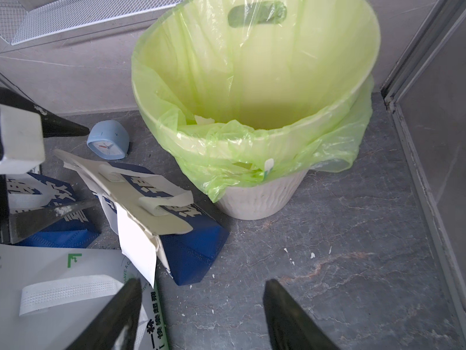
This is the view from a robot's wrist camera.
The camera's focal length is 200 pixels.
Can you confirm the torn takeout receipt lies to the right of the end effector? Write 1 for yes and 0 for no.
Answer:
0
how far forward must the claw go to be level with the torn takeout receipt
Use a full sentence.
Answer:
The remaining forward travel before the fingers are even with the torn takeout receipt is 102 millimetres.
